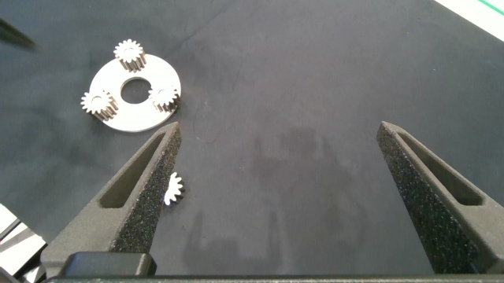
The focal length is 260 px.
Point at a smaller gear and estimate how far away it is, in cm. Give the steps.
Location: (176, 184)
Opposite edges: (171, 203), (179, 177)
Apparent size = sqrt((179 - 171)^2 + (203 - 177)^2) = 27 px
Physical size ≈ 3.5 cm
Depth = focal length * physical size / apparent size = 260 * 3.5 / 27 = 33.7 cm
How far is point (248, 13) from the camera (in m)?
0.490
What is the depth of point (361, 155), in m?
0.419
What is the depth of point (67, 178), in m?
0.360
